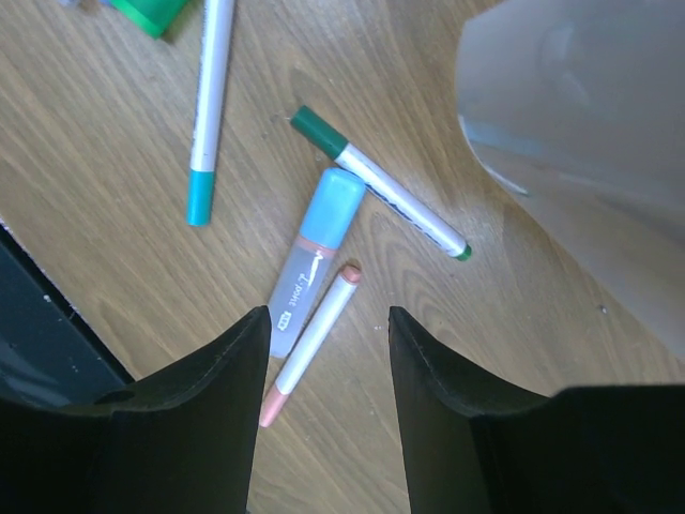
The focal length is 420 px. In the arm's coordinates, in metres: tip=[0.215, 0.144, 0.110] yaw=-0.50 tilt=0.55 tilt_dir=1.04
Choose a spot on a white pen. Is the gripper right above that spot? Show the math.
White pen: at (340, 291)
Spot straight below the gripper: (330, 248)
Gap right in the picture: about 0.005 m
Gap up in the picture: about -0.029 m
Picture right, in the arm's axes = (cos(yaw), sin(yaw)) = (cos(-0.50), sin(-0.50)) = (0.878, -0.479)
Picture up, in the arm's axes = (-sin(yaw), cos(yaw)) = (0.479, 0.878)
Move = gap right * picture right + gap up * picture up = 0.005 * (0.878, -0.479) + (-0.029) * (0.479, 0.878) = (-0.010, -0.028) m
New position = tip + move = (0.215, 0.144) + (-0.010, -0.028) = (0.205, 0.116) m
Distance to move = sqrt((-0.010)^2 + (-0.028)^2) = 0.030 m
Lined up (within 0.02 m)? 0.030 >= 0.02, so no
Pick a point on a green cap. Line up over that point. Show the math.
Green cap: at (307, 123)
Spot straight below the gripper: (330, 248)
Gap right in the picture: about -0.011 m
Gap up in the picture: about 0.064 m
Picture right, in the arm's axes = (cos(yaw), sin(yaw)) = (cos(-0.50), sin(-0.50)) = (0.878, -0.479)
Picture up, in the arm's axes = (-sin(yaw), cos(yaw)) = (0.479, 0.878)
Move = gap right * picture right + gap up * picture up = -0.011 * (0.878, -0.479) + 0.064 * (0.479, 0.878) = (0.021, 0.061) m
New position = tip + move = (0.215, 0.144) + (0.021, 0.061) = (0.236, 0.205) m
Distance to move = sqrt(0.021^2 + 0.061^2) = 0.065 m
Lined up already (within 0.02 m)? 0.065 >= 0.02, so no
